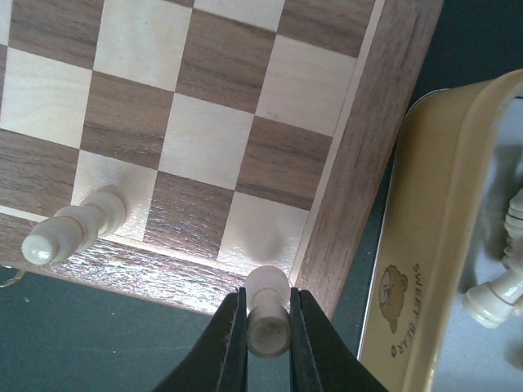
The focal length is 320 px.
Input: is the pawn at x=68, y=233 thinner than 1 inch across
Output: Yes
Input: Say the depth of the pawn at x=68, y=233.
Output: 4 inches
